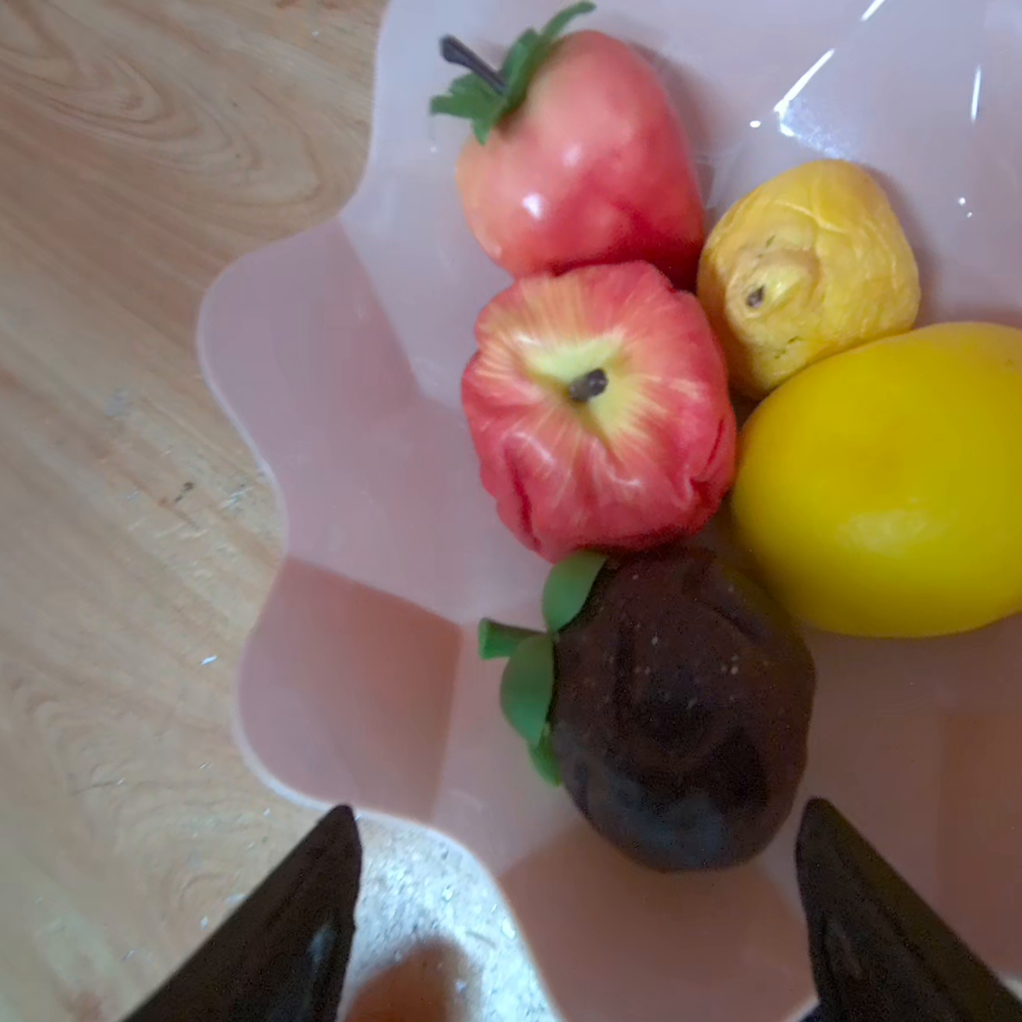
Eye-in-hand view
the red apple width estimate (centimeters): 5.9
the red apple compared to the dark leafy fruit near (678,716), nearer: dark leafy fruit
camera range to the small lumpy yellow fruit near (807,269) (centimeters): 13.2
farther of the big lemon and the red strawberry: red strawberry
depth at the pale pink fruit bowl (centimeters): 16.6
